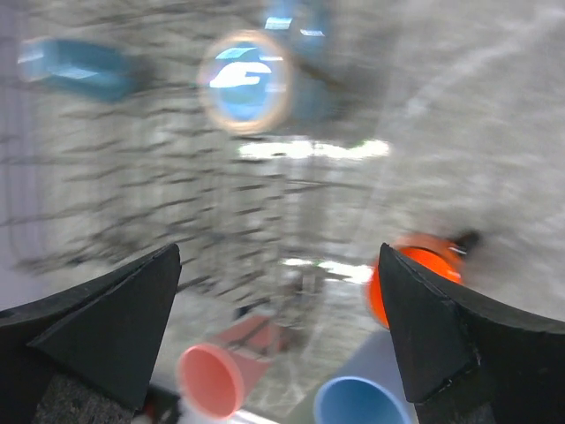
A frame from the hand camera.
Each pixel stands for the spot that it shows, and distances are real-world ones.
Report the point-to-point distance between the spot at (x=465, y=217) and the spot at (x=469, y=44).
The distance is about 179 mm.
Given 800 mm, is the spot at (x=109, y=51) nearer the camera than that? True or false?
true
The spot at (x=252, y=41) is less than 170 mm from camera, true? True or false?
false
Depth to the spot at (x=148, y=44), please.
About 540 mm from the camera.
